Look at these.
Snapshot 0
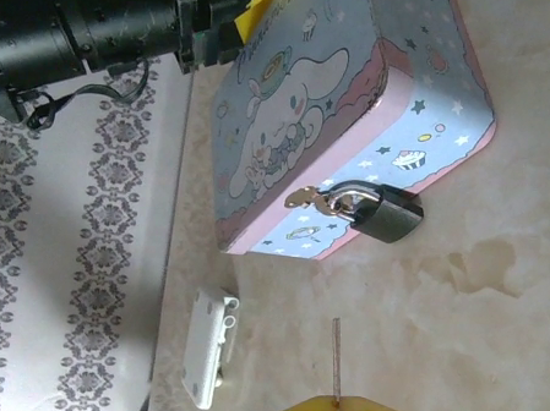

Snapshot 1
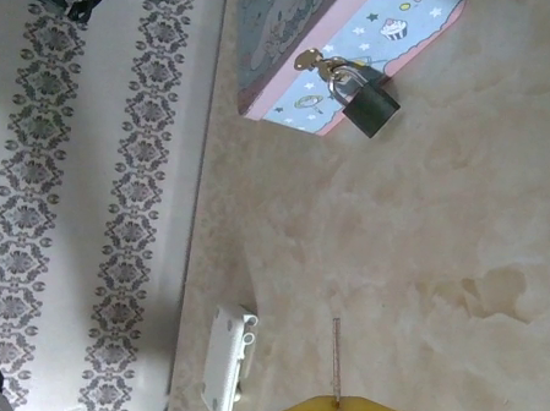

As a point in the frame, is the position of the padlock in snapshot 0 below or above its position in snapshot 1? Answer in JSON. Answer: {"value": "below"}
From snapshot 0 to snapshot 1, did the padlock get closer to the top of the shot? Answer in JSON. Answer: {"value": "yes"}
